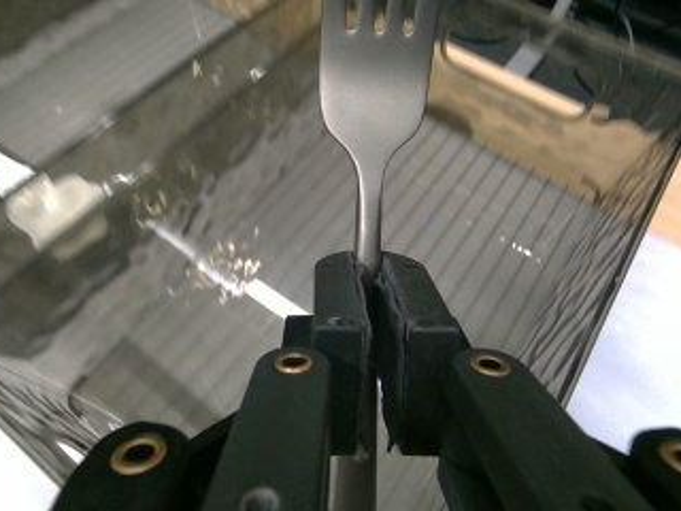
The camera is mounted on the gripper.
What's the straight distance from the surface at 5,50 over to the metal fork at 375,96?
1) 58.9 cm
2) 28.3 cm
2) 28.3 cm
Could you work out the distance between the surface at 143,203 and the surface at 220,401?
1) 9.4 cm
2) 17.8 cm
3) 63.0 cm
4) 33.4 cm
1) 9.4 cm
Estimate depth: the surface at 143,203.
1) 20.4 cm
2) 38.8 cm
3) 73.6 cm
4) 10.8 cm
1) 20.4 cm
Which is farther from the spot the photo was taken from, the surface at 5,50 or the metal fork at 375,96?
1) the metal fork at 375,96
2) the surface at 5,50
2) the surface at 5,50
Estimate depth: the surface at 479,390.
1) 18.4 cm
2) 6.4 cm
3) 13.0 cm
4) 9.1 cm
2) 6.4 cm
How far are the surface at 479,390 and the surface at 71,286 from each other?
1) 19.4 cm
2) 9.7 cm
1) 19.4 cm
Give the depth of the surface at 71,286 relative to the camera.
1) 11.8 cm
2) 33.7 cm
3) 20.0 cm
3) 20.0 cm
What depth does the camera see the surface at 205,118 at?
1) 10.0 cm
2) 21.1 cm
2) 21.1 cm
